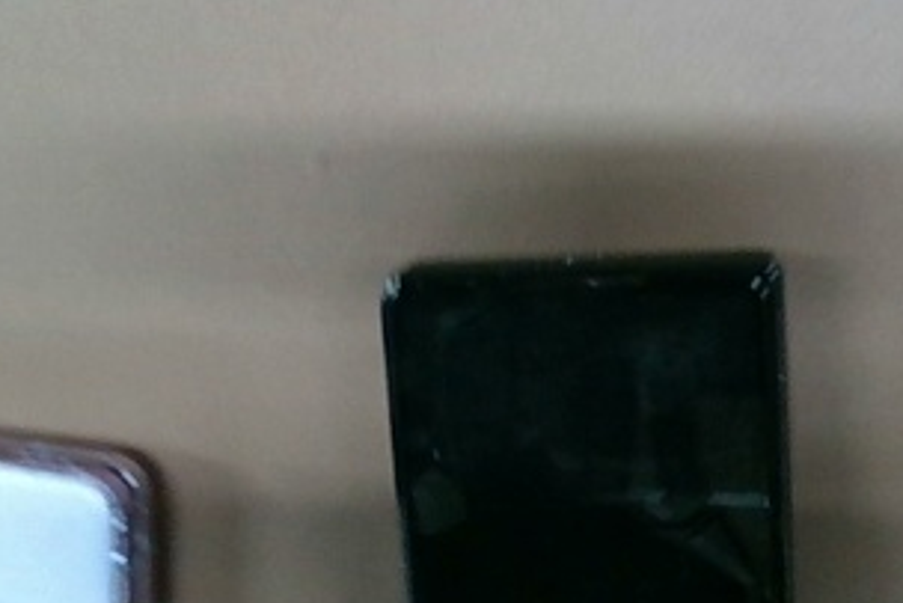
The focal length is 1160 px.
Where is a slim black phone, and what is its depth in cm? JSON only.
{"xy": [586, 562], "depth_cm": 19.3}
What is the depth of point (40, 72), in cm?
21.4
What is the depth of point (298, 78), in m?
0.208
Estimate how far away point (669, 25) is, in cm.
19.8
